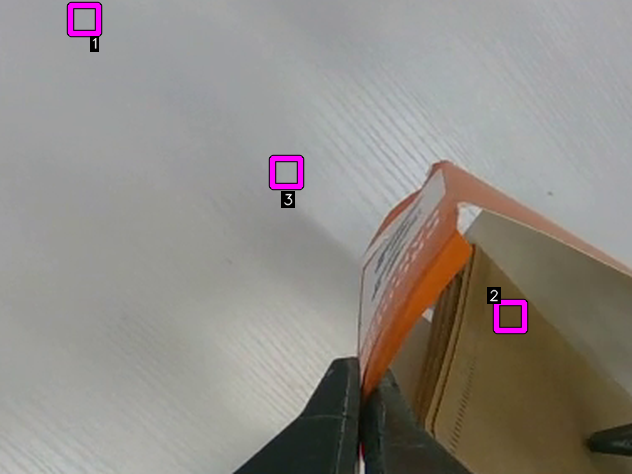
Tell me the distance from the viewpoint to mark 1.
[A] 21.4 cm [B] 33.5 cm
[B]
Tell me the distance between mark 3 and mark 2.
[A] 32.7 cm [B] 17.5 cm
[B]
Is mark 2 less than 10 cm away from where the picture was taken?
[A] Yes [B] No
[B]
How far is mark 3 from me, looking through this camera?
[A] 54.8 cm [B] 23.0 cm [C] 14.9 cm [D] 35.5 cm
[D]
